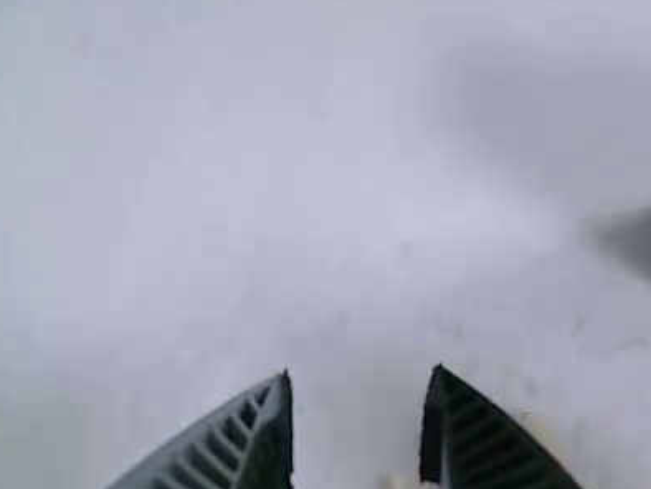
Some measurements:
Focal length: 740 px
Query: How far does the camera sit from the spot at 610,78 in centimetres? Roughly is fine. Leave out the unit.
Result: 36
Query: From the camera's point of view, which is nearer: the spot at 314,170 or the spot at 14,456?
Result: spot at 14,456
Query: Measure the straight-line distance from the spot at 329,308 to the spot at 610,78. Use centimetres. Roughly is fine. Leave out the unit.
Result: 18
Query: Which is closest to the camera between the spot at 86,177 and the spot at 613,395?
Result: spot at 613,395
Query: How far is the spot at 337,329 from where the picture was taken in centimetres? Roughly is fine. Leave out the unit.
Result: 29
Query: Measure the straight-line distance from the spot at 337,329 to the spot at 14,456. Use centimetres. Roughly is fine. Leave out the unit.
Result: 12
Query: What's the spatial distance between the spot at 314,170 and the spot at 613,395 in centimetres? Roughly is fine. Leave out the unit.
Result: 15
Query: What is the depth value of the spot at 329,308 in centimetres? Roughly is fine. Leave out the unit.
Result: 29
